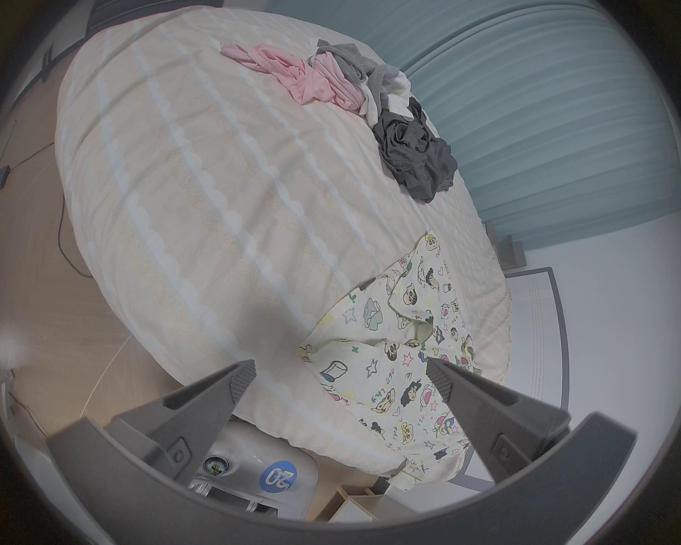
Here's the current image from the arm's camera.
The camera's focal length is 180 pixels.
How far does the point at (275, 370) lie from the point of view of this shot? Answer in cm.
17.3

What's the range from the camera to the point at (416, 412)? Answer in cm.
28.0

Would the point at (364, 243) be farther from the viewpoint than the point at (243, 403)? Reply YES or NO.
YES

